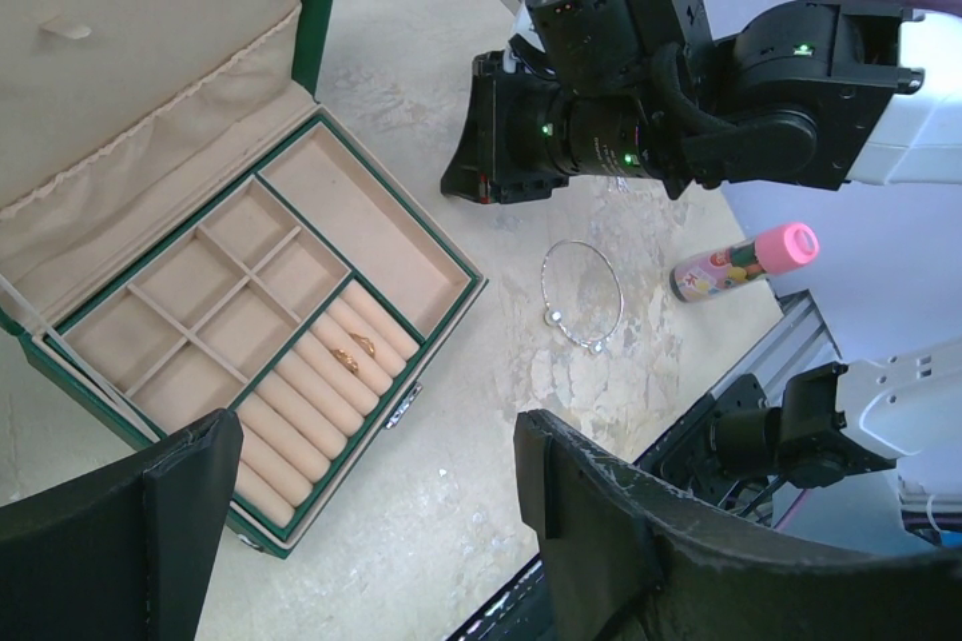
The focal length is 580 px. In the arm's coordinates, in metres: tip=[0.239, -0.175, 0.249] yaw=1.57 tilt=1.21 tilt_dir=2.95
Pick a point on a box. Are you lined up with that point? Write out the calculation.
Box: pixel (108, 160)
Where the gripper would land if lowered vertically: (219, 480)
Offset right in the picture: about -0.084 m
Offset up in the picture: about 0.132 m
Picture right, in the arm's axes = (cos(yaw), sin(yaw)) = (cos(1.57), sin(1.57)) = (0.001, 1.000)
Picture up, in the arm's axes = (-sin(yaw), cos(yaw)) = (-1.000, 0.001)
Move = offset right * picture right + offset up * picture up = -0.084 * (0.001, 1.000) + 0.132 * (-1.000, 0.001) = (-0.132, -0.084) m
Target = tip + move = (0.239, -0.175) + (-0.132, -0.084) = (0.107, -0.259) m
Length of the move = sqrt((-0.132)^2 + (-0.084)^2) = 0.156 m
Lined up (within 0.02 m)? 0.156 >= 0.02, so no
